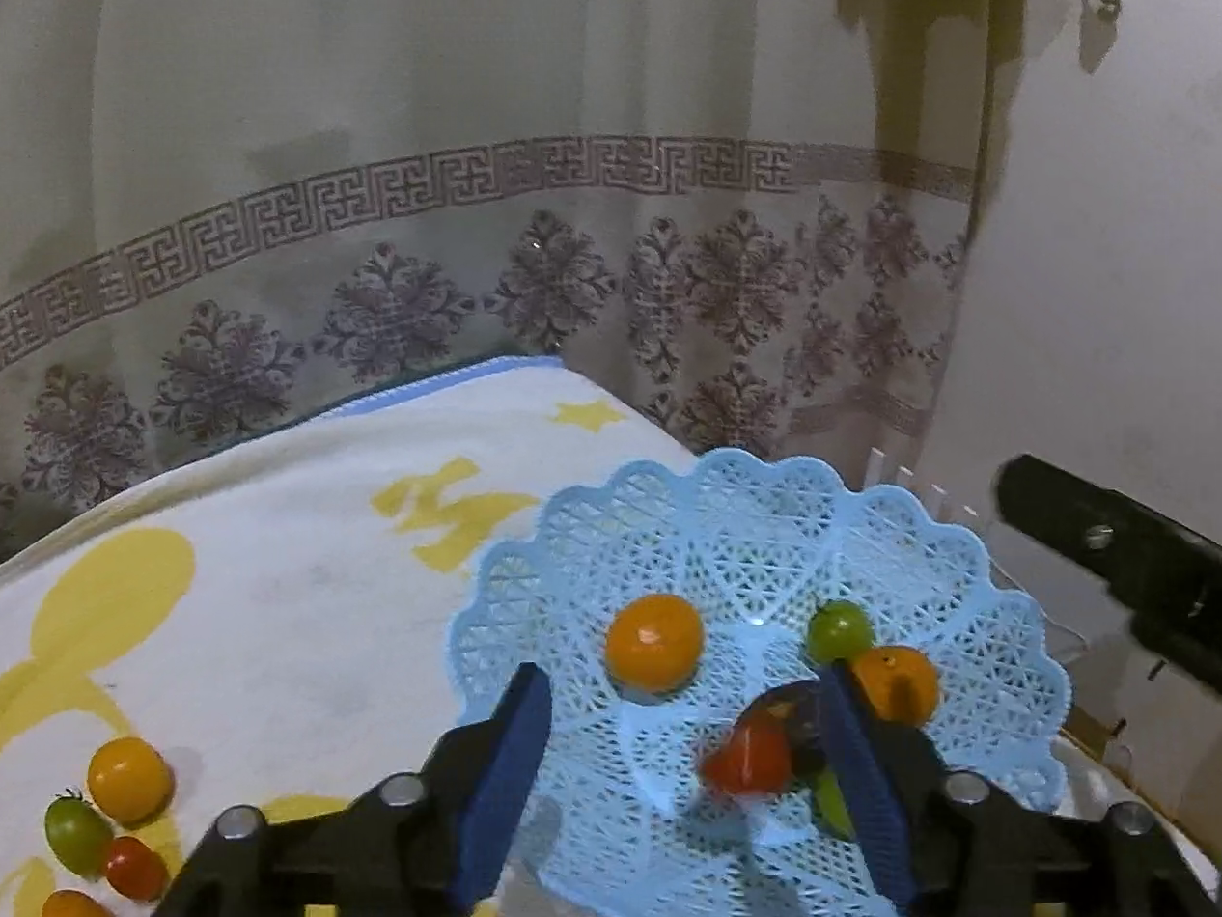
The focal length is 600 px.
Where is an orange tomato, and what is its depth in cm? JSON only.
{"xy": [654, 643], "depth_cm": 21.9}
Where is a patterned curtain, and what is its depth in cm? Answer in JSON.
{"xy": [498, 175], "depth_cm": 42.3}
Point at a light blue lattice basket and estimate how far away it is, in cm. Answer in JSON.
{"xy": [961, 580], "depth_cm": 23.4}
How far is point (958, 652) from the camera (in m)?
0.223
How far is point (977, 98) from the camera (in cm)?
59.4
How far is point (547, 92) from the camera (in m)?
0.403
